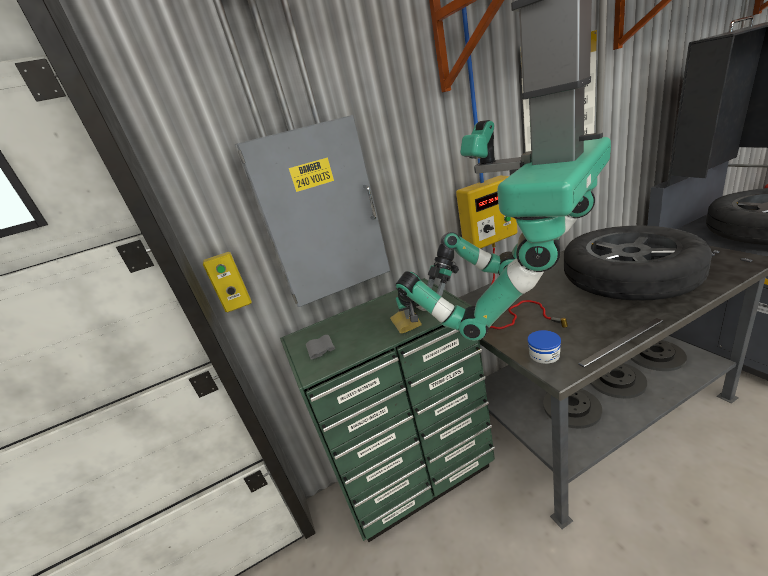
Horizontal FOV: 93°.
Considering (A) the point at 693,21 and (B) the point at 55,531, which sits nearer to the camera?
(B) the point at 55,531

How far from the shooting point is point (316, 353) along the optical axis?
1.342 m

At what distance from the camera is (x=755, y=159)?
8.657ft

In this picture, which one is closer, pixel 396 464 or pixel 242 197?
pixel 242 197

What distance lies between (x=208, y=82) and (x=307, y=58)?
343 millimetres

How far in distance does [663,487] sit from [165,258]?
2.145 m

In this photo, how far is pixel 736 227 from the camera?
6.036ft

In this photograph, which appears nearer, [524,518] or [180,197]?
[180,197]

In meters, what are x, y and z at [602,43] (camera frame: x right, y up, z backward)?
(0.496, 0.555, -0.828)

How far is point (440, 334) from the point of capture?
1.362 meters

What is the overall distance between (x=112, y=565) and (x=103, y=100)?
162.3 centimetres

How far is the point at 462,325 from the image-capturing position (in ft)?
3.601

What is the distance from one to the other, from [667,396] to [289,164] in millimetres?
1920

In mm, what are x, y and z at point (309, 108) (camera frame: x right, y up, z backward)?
(-269, 649, -1317)

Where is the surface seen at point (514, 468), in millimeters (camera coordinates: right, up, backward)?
(643, -890, -1798)

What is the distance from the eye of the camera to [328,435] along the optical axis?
4.256 ft

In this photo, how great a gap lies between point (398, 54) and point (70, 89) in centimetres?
104.1

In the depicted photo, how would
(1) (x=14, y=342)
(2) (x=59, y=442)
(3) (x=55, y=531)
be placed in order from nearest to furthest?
(1) (x=14, y=342)
(2) (x=59, y=442)
(3) (x=55, y=531)

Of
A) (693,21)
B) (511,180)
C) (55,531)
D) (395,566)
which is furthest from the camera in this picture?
(693,21)

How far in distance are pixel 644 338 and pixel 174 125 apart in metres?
1.754

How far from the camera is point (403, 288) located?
3.654 ft

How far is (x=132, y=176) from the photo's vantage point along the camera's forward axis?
3.301 feet

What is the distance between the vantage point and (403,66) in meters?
1.406
